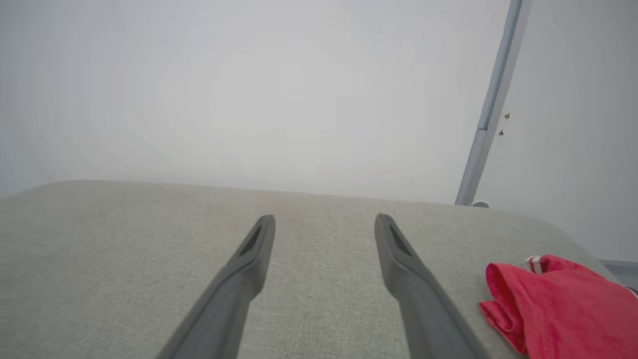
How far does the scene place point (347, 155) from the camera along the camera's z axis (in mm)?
602

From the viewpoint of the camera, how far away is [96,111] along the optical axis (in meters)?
0.584

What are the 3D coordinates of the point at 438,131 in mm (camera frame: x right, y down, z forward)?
(271, -150, 558)

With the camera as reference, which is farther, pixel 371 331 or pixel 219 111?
pixel 219 111

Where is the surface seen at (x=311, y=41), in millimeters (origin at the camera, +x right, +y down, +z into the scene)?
(-17, -318, 499)

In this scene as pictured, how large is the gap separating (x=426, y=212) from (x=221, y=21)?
1.760 ft

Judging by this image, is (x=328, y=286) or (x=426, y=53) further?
(x=426, y=53)

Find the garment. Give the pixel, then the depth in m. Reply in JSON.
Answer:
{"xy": [558, 309], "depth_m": 0.198}

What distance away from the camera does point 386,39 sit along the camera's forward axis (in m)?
0.490

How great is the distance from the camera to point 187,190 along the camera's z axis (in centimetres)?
49.9

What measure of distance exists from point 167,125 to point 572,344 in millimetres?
751

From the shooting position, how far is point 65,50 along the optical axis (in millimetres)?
523

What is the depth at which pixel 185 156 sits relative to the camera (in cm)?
62.6

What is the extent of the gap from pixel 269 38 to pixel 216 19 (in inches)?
4.37

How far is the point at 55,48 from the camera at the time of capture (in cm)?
52.2

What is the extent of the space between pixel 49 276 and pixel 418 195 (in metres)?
0.682

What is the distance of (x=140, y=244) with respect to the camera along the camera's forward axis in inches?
13.26

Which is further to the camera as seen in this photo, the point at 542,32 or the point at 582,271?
the point at 542,32
